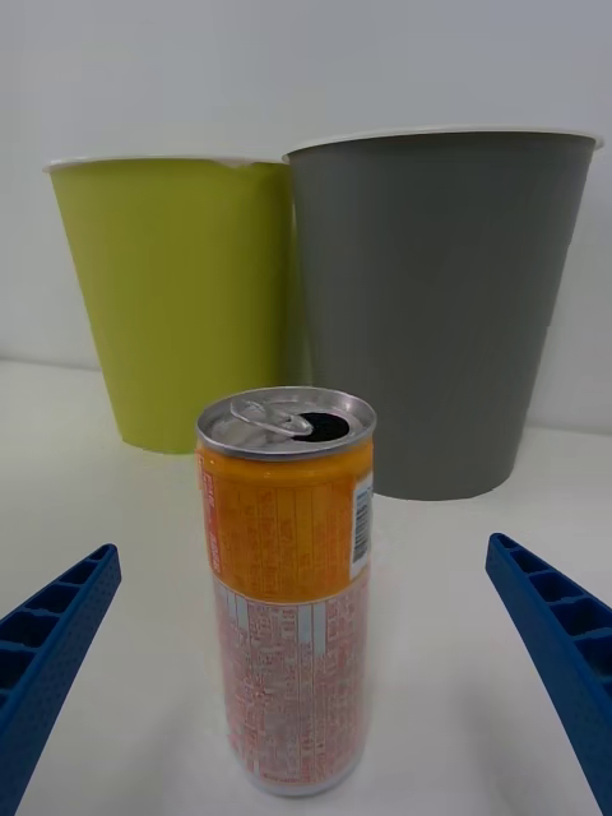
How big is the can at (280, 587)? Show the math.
Real span ≈ 13.8 cm
Opposite edges: (273, 792), (288, 386)
Span in pixels = √((288 − 273)² + (792 − 386)²) = 406 px
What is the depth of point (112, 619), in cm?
25.1
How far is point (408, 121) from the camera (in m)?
0.429
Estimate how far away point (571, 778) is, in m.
0.178
